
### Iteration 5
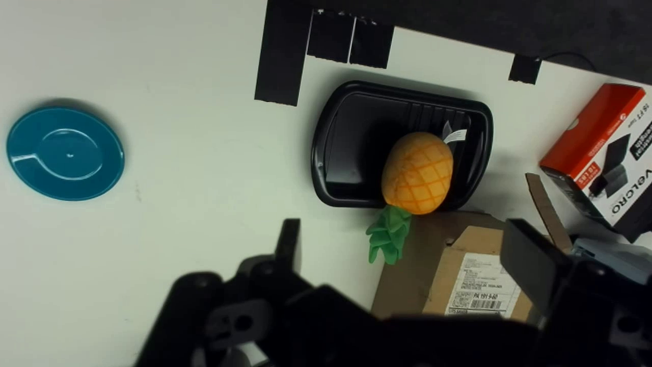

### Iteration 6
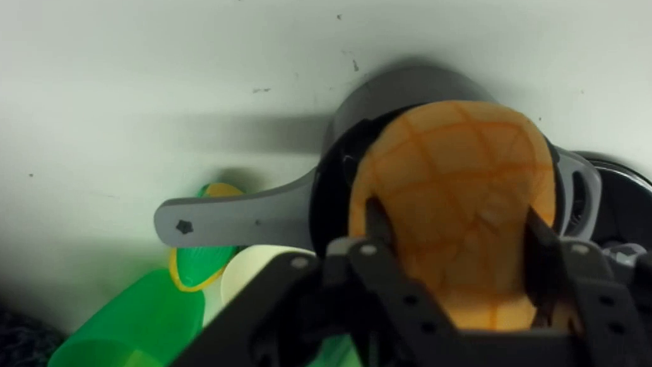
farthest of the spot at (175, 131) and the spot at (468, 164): spot at (175, 131)
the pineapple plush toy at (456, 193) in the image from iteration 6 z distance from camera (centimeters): 14.4
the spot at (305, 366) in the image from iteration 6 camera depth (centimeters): 12.0
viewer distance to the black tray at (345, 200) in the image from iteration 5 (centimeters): 47.4
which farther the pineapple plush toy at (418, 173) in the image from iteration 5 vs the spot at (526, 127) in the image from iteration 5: spot at (526, 127) in the image from iteration 5
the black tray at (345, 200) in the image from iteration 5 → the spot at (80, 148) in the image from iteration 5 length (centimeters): 29.5
